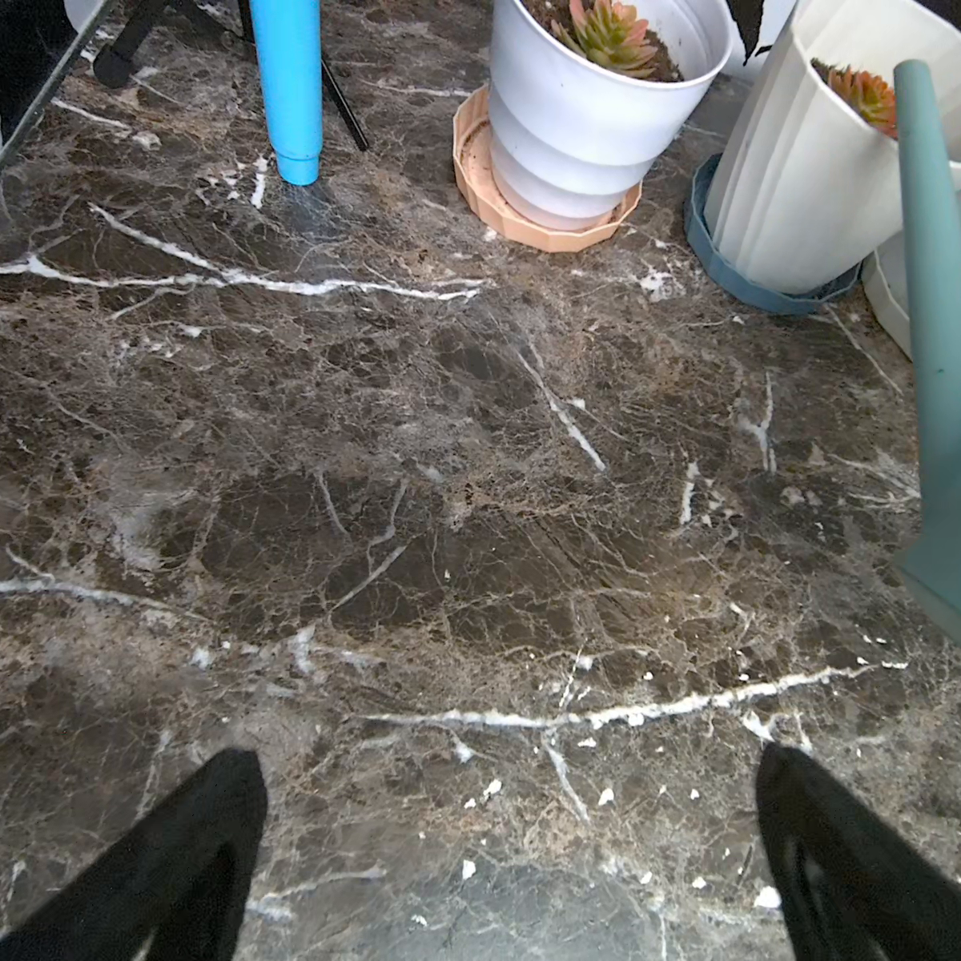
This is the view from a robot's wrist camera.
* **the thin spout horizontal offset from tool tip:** Right by 0.153 m.
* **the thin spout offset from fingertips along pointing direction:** 0.117 m.
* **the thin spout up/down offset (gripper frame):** Up by 0.037 m.
